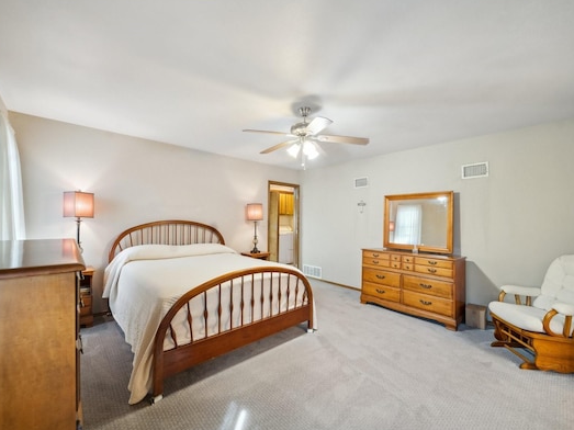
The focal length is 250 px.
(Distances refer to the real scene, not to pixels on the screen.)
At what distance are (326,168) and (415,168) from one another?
1916 millimetres

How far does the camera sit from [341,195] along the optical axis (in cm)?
510

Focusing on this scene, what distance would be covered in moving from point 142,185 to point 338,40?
139 inches

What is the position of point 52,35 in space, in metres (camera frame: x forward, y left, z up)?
(1.81, 1.54, 1.18)

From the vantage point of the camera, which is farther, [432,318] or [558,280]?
[432,318]

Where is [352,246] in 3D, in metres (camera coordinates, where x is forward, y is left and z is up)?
(4.89, -1.33, -0.63)

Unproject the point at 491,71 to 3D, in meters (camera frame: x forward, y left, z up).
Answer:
(1.89, -1.61, 1.12)

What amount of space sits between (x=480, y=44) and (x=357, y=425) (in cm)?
270

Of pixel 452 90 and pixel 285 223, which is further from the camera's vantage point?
pixel 285 223

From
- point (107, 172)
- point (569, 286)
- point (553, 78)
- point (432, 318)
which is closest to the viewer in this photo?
point (553, 78)

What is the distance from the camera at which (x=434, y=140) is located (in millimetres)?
3572

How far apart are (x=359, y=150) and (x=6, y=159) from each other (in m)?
4.11

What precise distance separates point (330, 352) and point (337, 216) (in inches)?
120

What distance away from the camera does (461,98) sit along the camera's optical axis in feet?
7.59

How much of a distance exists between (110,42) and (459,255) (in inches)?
174

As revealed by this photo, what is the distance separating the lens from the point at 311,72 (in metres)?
2.02

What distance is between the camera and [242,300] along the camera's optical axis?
241cm

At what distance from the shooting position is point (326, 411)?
1.78 meters

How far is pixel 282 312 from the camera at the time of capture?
9.10 feet

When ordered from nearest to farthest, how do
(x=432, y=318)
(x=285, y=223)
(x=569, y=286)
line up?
1. (x=569, y=286)
2. (x=432, y=318)
3. (x=285, y=223)

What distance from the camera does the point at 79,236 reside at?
11.5 ft

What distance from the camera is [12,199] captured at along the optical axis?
2560 millimetres

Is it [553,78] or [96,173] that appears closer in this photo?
[553,78]
